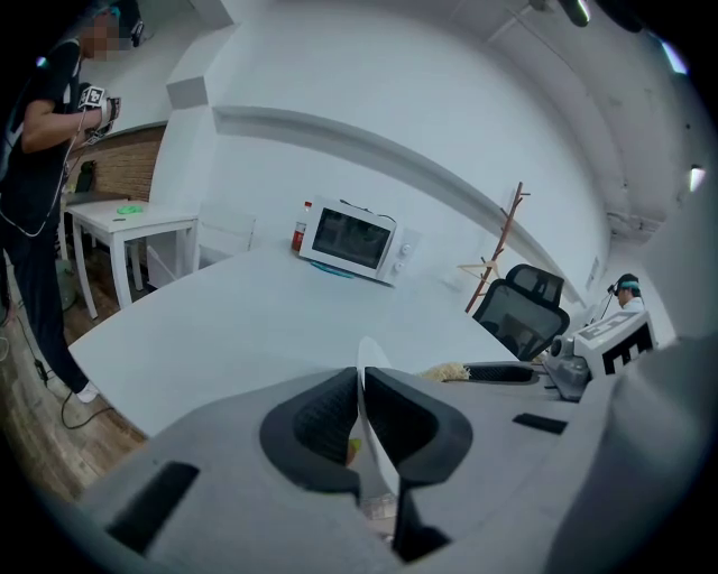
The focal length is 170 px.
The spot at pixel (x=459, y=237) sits 113.5 cm from the camera.
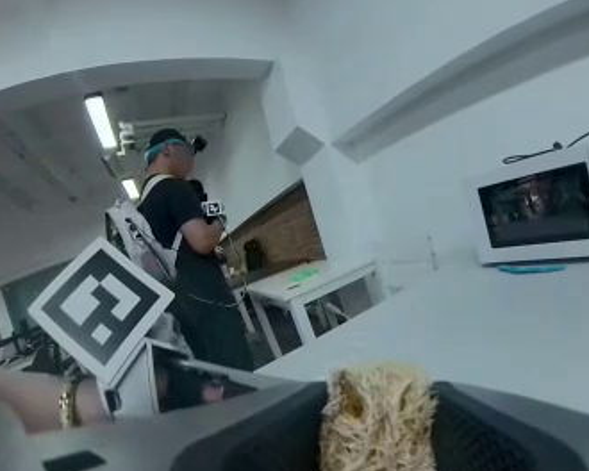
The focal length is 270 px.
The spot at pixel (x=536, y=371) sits 19.2 cm from the camera.
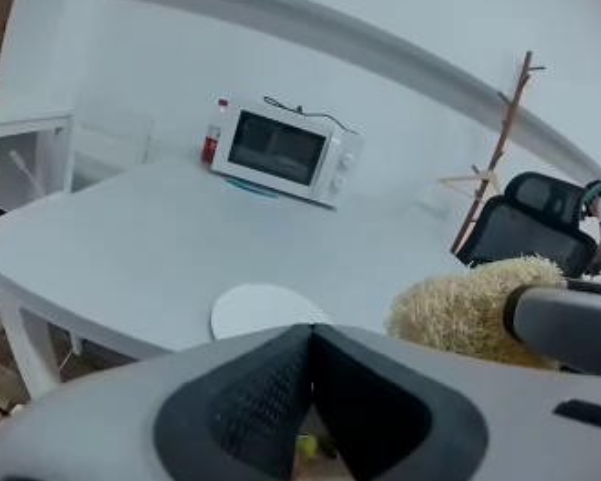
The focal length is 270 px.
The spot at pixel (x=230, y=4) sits 94.5 cm from the camera.
